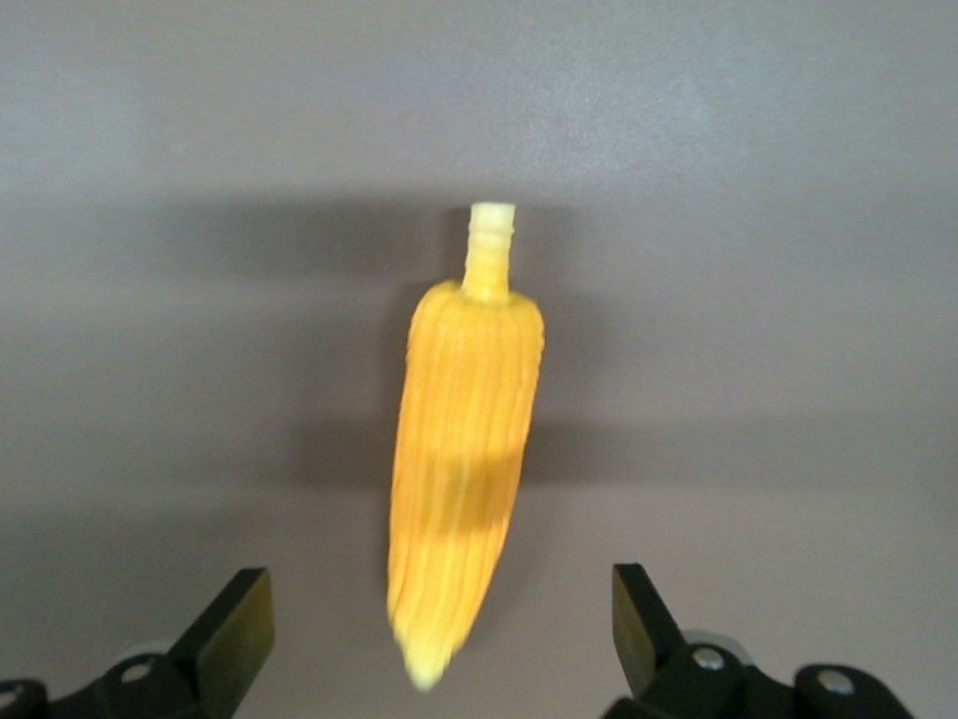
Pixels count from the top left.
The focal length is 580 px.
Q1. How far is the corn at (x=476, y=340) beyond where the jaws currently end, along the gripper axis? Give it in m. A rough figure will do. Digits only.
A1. 0.04

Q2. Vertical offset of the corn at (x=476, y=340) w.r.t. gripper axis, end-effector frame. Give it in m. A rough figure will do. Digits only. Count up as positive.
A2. 0.06

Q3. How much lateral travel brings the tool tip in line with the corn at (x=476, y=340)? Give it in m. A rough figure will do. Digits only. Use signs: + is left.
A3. -0.01

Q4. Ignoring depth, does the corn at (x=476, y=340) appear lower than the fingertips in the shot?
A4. no

